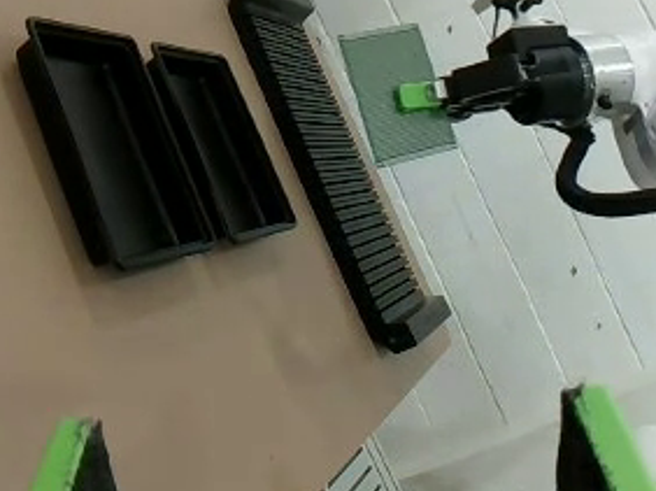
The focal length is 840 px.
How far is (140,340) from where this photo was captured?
1.886ft

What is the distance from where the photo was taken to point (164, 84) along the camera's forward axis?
2.289 feet

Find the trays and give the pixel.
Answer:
(96, 133)

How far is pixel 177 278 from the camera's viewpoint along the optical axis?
0.651 metres

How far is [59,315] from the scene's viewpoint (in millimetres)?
511

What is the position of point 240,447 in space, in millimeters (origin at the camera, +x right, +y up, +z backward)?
(-67, -155, -628)

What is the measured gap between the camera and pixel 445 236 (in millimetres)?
2142

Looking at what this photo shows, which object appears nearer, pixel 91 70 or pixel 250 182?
pixel 91 70

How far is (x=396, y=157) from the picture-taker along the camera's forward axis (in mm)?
695

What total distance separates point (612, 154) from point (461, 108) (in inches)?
55.55

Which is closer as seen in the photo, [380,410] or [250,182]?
[250,182]

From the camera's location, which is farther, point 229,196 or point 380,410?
point 380,410

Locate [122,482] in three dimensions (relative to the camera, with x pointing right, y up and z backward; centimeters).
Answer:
(-12.7, -14.8, -49.8)

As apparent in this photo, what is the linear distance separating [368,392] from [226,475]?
0.299 meters

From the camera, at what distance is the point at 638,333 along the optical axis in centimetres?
198.8

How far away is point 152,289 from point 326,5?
1736 millimetres

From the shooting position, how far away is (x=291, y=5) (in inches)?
41.10

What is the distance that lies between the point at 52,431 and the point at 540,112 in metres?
0.492
